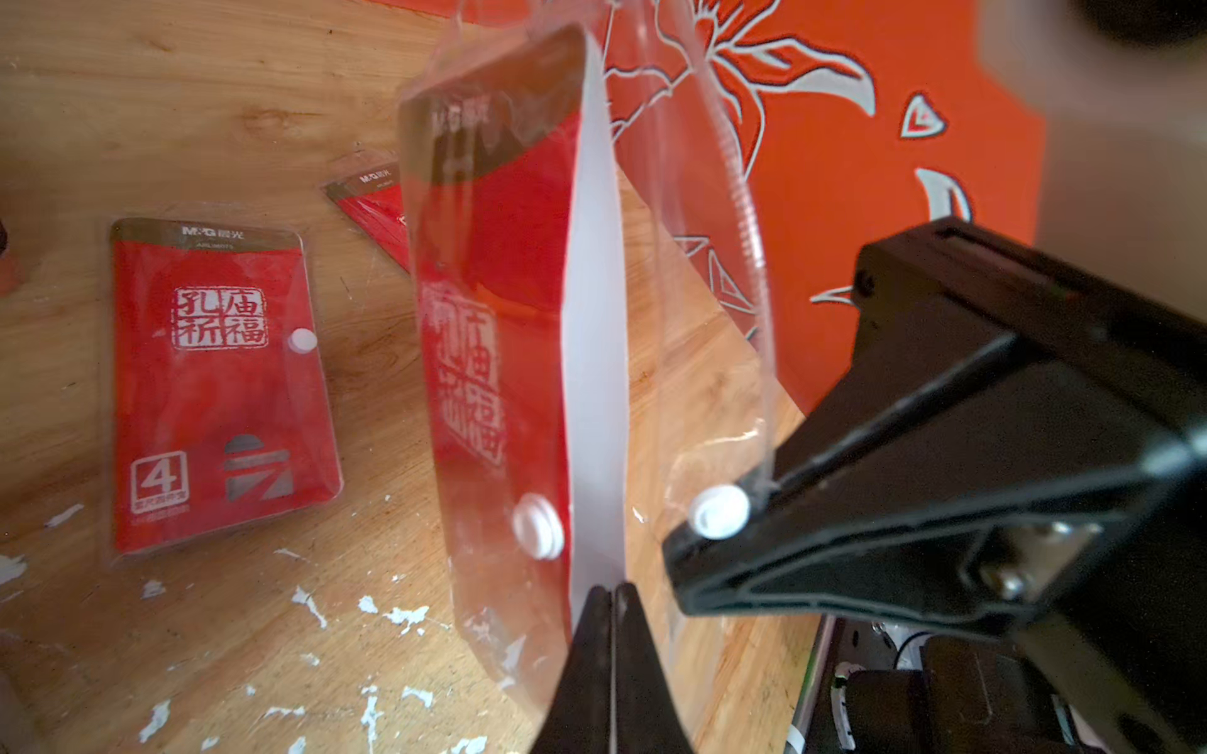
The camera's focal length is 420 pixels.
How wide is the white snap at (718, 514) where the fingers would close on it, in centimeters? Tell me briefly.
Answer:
The span of the white snap at (718, 514) from edge to edge is 1.2 cm.
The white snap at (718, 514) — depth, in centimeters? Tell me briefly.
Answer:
The estimated depth of the white snap at (718, 514) from the camera is 8.4 cm.
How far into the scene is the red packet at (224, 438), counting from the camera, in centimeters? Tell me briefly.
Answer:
The distance from the camera to the red packet at (224, 438) is 19.9 cm.
